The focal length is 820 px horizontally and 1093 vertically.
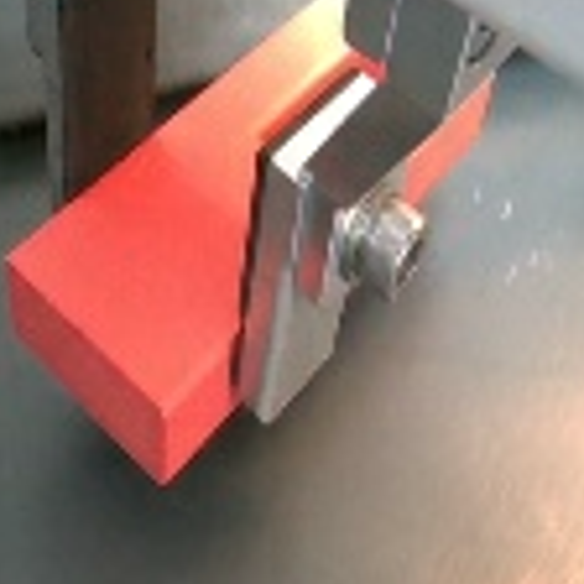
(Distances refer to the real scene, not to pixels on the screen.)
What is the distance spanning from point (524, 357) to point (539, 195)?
0.044 m

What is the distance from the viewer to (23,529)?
141mm

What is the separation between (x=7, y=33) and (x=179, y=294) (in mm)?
87

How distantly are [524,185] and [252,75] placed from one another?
74mm

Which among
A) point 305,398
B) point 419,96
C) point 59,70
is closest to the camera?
point 419,96

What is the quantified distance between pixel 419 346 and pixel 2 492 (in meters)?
0.089

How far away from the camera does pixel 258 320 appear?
0.128 meters

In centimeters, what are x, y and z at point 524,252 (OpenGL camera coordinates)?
(5.1, 0.6, -20.1)

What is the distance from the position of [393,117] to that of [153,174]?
0.051 metres

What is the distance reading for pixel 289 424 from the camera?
16.3 cm

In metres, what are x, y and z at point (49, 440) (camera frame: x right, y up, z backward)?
(-0.047, -0.021, -0.153)

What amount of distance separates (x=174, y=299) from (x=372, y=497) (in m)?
0.047

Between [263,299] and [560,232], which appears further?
[560,232]

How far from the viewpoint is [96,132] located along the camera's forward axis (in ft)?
0.497

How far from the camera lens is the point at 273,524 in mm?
149

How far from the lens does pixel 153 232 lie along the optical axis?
5.86 inches

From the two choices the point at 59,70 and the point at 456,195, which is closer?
the point at 59,70

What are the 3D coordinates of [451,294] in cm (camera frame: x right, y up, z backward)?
(3.4, -0.1, -19.0)

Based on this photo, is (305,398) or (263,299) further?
(305,398)

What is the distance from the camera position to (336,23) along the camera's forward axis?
19.5 centimetres

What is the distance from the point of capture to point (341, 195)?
0.116 m

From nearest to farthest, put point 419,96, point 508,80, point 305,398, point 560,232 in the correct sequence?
point 419,96 → point 305,398 → point 560,232 → point 508,80

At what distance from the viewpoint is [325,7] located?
197 millimetres
